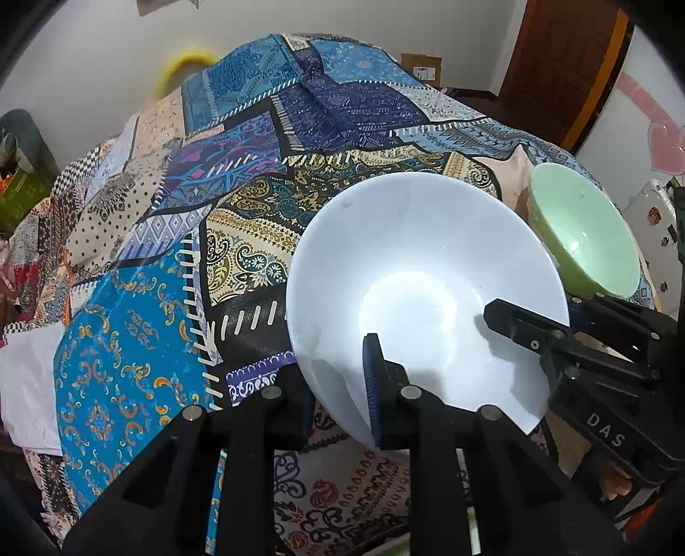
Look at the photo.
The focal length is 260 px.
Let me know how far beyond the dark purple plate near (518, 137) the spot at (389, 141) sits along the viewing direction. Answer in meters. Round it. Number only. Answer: Not found.
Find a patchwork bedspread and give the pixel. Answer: (141, 325)
